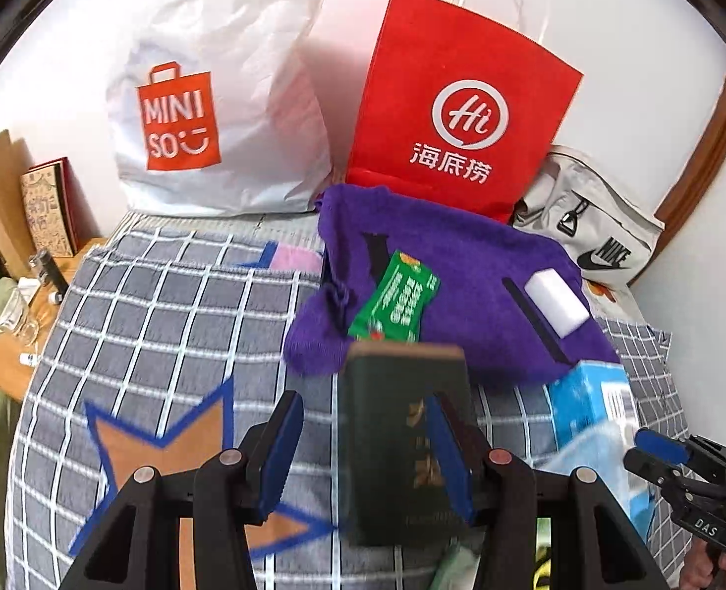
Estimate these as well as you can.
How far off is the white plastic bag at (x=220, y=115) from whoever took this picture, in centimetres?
approximately 19 centimetres
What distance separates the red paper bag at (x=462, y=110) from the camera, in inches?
approximately 11 inches
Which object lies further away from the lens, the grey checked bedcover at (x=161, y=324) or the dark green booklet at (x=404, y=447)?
the grey checked bedcover
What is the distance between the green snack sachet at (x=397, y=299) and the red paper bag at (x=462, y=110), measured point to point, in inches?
approximately 8 inches
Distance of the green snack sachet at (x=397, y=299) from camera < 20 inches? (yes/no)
yes
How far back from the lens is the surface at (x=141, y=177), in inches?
approximately 9 inches
